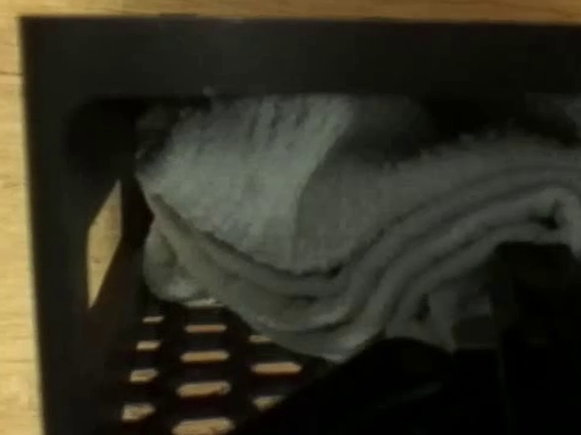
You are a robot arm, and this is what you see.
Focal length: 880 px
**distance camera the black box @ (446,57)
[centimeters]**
It's about 11.4 cm away.

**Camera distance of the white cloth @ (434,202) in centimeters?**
Estimated at 17.1 cm.

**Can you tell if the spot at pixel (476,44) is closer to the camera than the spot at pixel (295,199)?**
Yep

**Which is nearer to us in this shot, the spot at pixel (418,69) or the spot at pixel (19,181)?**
Going with the spot at pixel (418,69).

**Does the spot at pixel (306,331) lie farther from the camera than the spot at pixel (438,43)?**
Yep

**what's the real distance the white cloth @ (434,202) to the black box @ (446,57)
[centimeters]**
It comes to 6.0 cm.

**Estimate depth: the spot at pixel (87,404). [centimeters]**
Roughly 13.9 cm.

